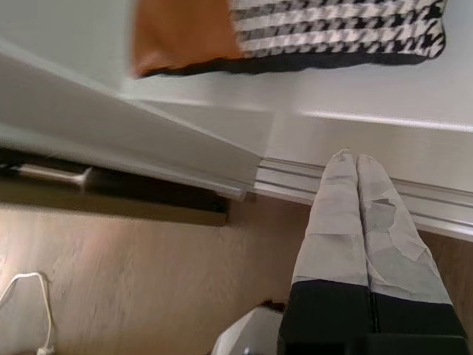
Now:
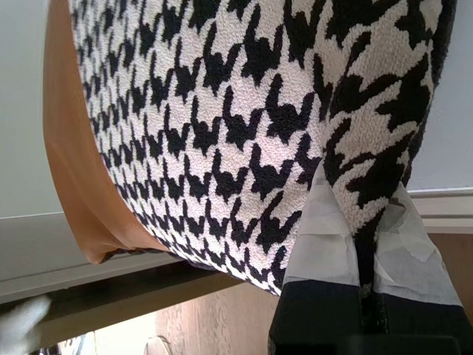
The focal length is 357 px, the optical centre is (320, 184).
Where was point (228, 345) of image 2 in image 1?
[128, 293]
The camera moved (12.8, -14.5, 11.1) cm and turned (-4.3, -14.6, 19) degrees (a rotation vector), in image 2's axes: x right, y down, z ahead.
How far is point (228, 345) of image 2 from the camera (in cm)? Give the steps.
In image 1: (128, 293)
Lens distortion: small
With the camera's turn undone = (128, 293) rotated by (4.3, 14.6, -19) degrees = (270, 293)
Disparity in y = 293 − 345 = -52 px
Pixels from centre = 293 − 184 = 109 px
Depth = (focal length × move down − pixels from centre × move ahead) ÷ disparity = (357 × (-14.5) − 109 × 11.1) ÷ (-52) = (-5176.5 − 1209.9) ÷ (-52) = -6386.4 ÷ (-52) = 122.8 cm
